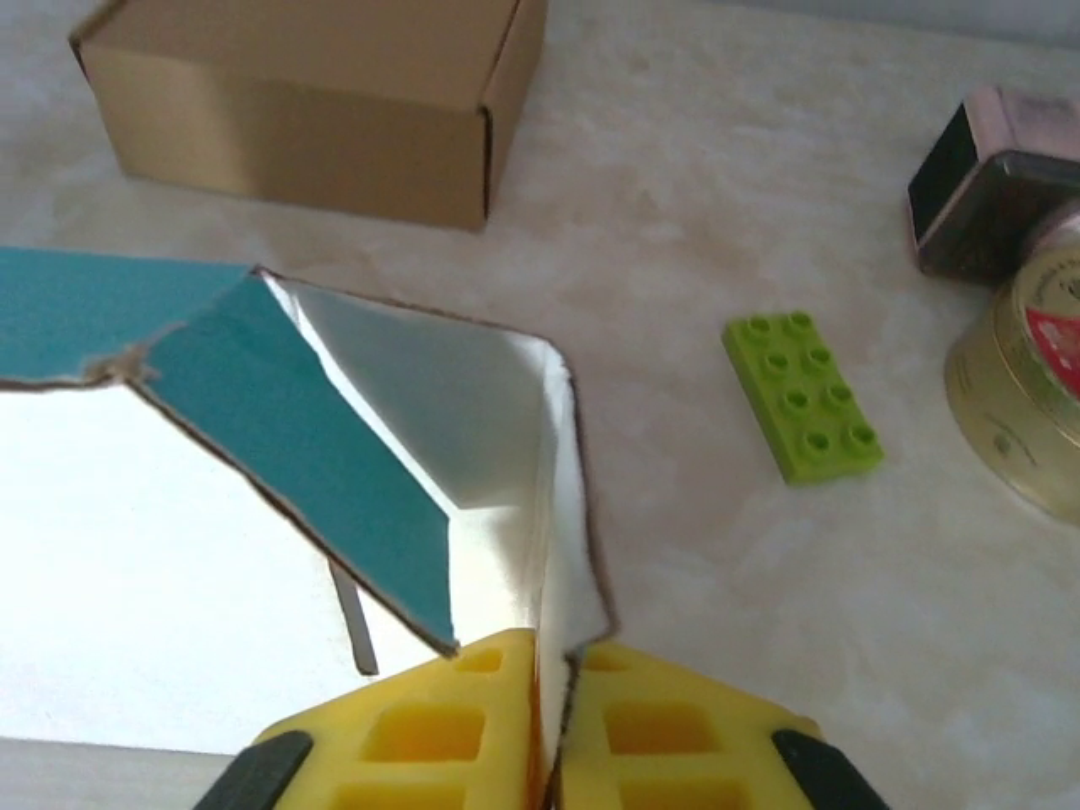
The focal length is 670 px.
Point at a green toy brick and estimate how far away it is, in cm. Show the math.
Location: (812, 421)
Edge pixels: (765, 315), (839, 477)
Size in the image = √((839 - 765)² + (477 - 315)²) = 178 px
Actual size ≈ 6.2 cm
Depth = focal length × actual size / size in the image = 670 × 6.2 / 178 = 23.3 cm
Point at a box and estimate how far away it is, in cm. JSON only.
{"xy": [377, 108], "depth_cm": 23.2}
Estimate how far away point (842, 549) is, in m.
0.20
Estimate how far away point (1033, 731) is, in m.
0.18
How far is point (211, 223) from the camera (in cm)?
25.8
